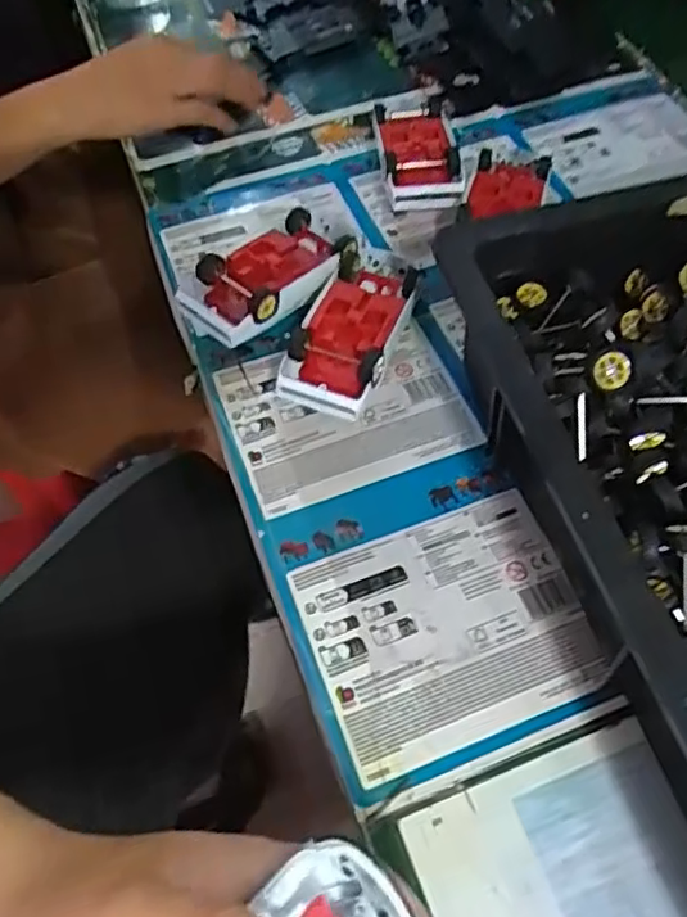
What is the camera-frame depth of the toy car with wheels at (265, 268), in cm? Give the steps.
Opposite edges: (199, 324), (350, 233)
True span parallel to the image plane ≈ 11.4 cm
Apparent span = √((350 − 199)² + (324 − 233)²) = 176 px
Focal length ≈ 760 px
Depth = focal length × true span / apparent span = 760 × 11.4 / 176 = 49.2 cm
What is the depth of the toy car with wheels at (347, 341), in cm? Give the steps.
Opposite edges: (384, 254), (312, 409)
True span parallel to the image plane ≈ 10.5 cm
Apparent span = √((384 − 312)² + (409 − 254)²) = 171 px
Depth = focal length × true span / apparent span = 760 × 10.5 / 171 = 46.7 cm
